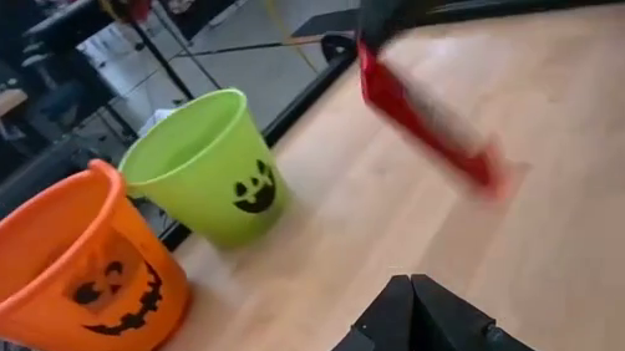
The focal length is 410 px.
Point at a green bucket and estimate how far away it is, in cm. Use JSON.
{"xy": [198, 166], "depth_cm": 35.6}
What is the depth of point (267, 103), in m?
2.880
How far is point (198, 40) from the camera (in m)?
4.853
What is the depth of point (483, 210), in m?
0.345
